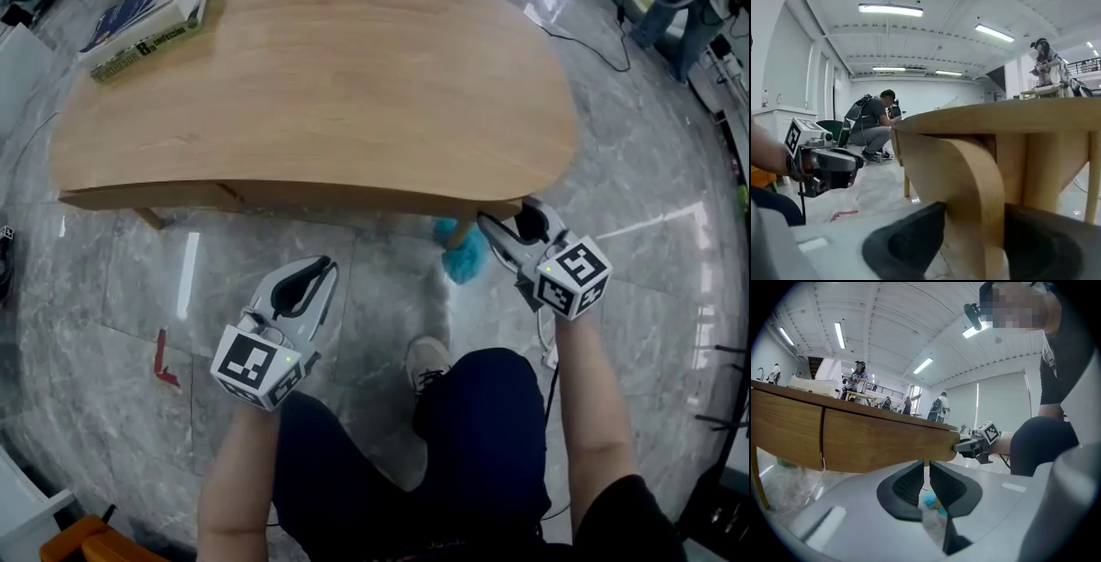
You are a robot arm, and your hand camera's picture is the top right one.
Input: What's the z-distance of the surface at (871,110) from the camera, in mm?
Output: roughly 1898 millimeters
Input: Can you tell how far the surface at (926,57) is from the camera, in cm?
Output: roughly 473.1 centimeters
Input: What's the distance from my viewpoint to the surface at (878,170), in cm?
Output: roughly 158.1 centimeters
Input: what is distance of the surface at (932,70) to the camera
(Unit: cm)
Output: roughly 534.1 centimeters
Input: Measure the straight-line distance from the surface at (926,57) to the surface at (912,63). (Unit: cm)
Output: roughly 58.4 centimeters
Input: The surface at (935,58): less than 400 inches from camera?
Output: yes
